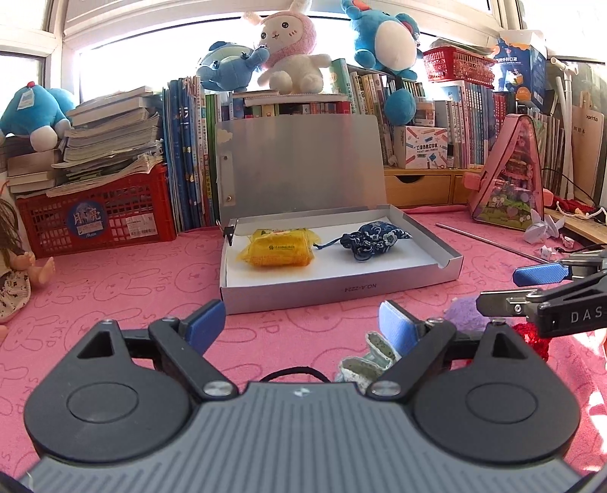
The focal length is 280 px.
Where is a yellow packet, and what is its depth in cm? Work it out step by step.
Location: (279, 252)
Endpoints: (245, 248), (311, 247)
Span in the image = sqrt((311 - 245)^2 + (248 - 247)^2) = 66 px
Real span: about 8.8 cm
Depth = focal length * real span / span in the image = 280 * 8.8 / 66 = 37.3 cm
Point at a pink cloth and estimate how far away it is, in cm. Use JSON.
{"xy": [114, 281], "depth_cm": 35.5}
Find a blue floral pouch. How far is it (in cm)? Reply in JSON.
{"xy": [374, 240], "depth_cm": 39.7}
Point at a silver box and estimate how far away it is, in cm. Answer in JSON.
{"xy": [342, 288], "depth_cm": 30.3}
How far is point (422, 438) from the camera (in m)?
0.042
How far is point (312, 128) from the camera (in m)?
0.511
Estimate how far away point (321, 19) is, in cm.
58.3
